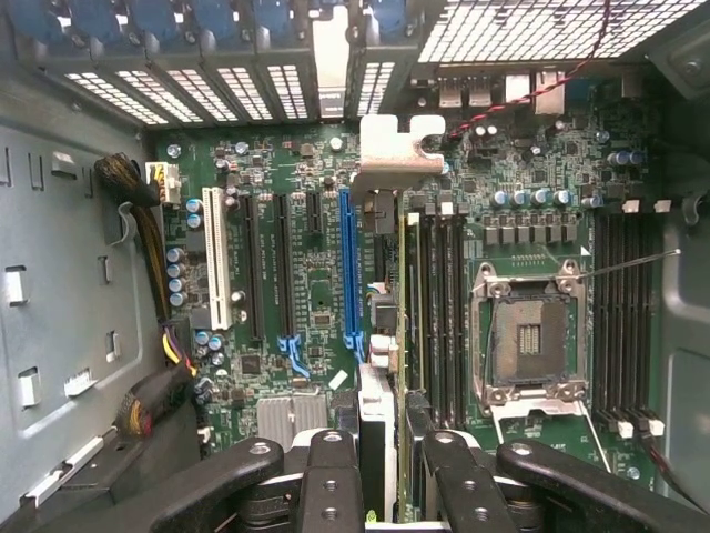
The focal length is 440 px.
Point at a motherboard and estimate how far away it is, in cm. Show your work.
Pixel: (286, 283)
Endpoints: (169, 274), (655, 287)
Size in the image = sqrt((655 - 169)^2 + (287 - 274)^2) = 486 px
True size ≈ 31.3 cm
Distance = focal length * true size / size in the image = 440 * 31.3 / 486 = 28.3 cm
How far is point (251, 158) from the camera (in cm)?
27.0
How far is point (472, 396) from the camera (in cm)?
28.8
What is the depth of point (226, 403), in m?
0.28
